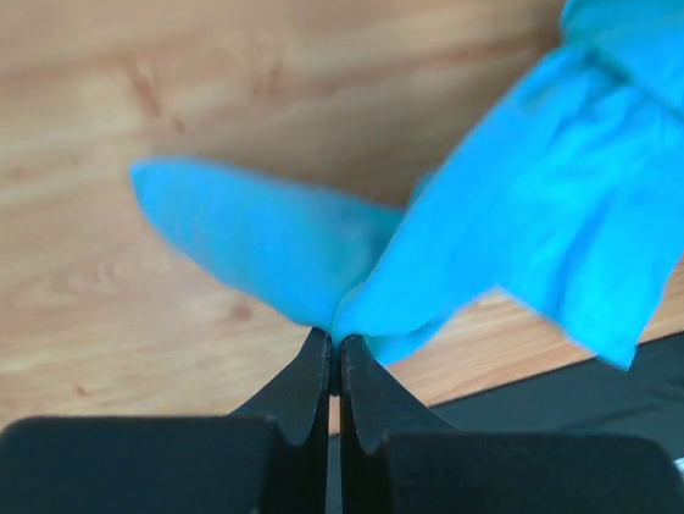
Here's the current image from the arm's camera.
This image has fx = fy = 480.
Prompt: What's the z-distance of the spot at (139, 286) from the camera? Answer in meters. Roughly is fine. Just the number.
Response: 0.35

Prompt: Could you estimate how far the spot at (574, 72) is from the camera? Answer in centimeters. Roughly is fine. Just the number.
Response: 36

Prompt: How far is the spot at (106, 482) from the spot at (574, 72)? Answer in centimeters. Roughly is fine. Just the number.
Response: 41

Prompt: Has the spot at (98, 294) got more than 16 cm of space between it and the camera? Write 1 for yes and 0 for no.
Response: 1

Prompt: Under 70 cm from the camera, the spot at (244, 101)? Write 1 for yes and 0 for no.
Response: 1

